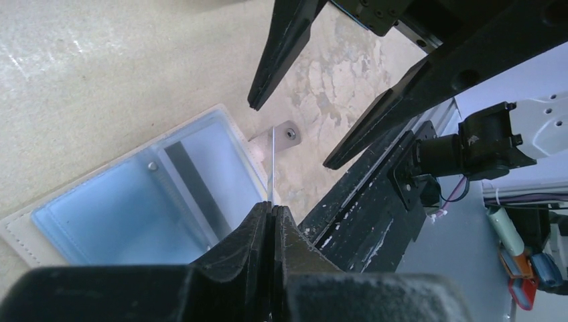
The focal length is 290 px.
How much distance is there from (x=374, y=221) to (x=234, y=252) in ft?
1.036

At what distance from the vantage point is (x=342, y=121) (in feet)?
1.197

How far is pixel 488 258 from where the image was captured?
2.125 feet

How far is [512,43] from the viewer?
0.314 feet

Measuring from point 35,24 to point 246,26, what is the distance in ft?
0.537

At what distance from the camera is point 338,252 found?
1.026 ft

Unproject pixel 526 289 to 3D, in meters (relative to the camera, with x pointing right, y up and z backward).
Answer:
(0.579, -0.307, -0.692)

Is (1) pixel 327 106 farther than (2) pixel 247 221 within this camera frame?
Yes

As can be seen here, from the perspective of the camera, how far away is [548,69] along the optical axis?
1.803ft

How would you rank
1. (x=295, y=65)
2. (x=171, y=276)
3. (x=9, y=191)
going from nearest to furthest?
1. (x=171, y=276)
2. (x=9, y=191)
3. (x=295, y=65)

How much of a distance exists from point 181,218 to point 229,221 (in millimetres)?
36

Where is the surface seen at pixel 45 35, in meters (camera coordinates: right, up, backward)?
(-0.144, 0.075, -0.170)

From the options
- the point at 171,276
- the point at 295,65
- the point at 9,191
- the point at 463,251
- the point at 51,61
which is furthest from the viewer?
the point at 463,251

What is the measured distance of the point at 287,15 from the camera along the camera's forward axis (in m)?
0.128

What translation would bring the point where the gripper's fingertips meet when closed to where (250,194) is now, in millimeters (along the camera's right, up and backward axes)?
(-23, -2, -89)

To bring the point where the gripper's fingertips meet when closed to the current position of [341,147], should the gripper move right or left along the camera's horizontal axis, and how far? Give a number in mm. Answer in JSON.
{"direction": "right", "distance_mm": 36}

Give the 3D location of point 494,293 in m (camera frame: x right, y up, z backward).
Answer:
(0.461, -0.292, -0.636)

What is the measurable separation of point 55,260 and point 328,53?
0.337m

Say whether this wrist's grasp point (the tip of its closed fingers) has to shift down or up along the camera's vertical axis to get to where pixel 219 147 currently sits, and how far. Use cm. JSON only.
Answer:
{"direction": "up", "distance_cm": 3.6}

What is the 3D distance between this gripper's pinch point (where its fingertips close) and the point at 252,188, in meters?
0.094

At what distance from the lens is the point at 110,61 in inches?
7.56

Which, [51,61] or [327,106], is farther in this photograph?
[327,106]

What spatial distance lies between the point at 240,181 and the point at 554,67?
65.7cm

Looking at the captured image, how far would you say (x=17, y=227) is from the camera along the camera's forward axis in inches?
5.84

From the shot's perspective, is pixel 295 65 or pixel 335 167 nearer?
pixel 335 167

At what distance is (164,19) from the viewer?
223 millimetres

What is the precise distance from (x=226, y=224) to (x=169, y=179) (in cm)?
5.4
